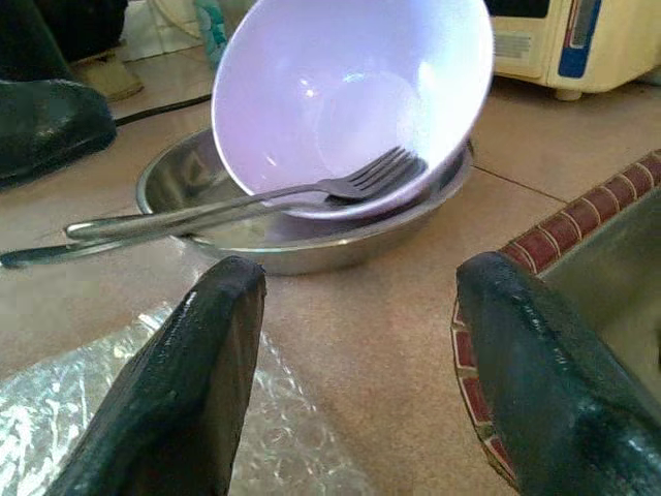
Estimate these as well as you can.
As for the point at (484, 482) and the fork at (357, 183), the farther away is the fork at (357, 183).
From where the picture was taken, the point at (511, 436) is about 73 mm away.
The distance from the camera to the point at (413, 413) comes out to 134 mm.
